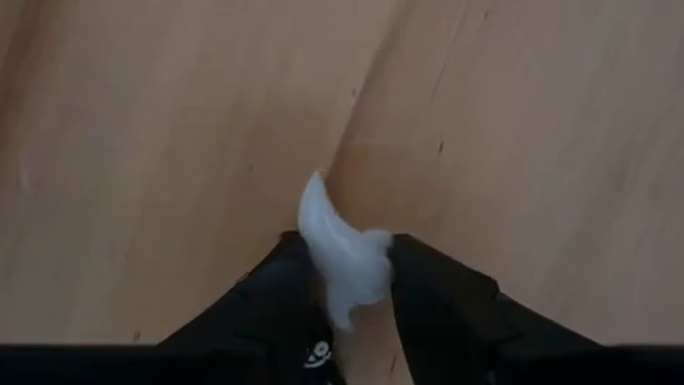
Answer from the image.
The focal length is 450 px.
Say the depth of the small white ghost at (x=339, y=260). -> 0.094 m
For this image, determine the depth of the surface at (x=211, y=50). -> 0.096 m
How far from the camera would you say the surface at (x=440, y=322) is? -> 0.078 m
What's the z-distance of the surface at (x=658, y=334) from the camera? -> 0.122 m
Checking: how far is the surface at (x=506, y=240) from the small white ghost at (x=339, y=260)? -> 0.045 m
